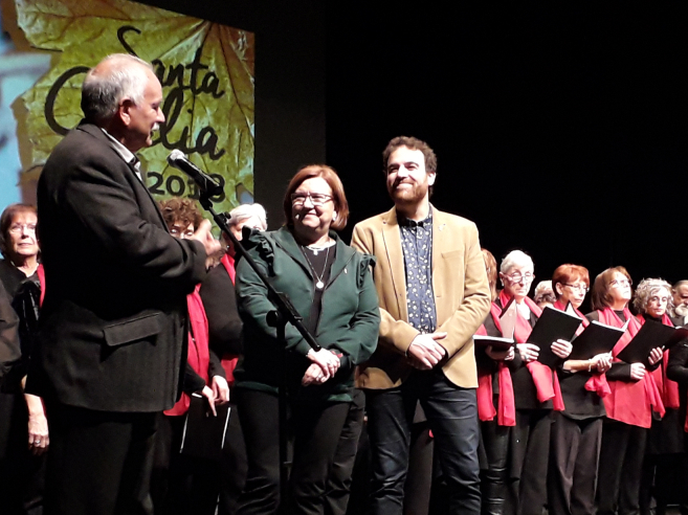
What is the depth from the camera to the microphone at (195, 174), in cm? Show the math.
Edge pixels: (166, 158), (221, 199)
Real size across the view ≈ 16.8 cm
Size in pixels = √((221 - 166)² + (199 - 158)²) = 69 px
Focal length ≈ 970 px
Depth = focal length · real size / size in pixels = 970 · 16.8 / 69 = 236.2 cm
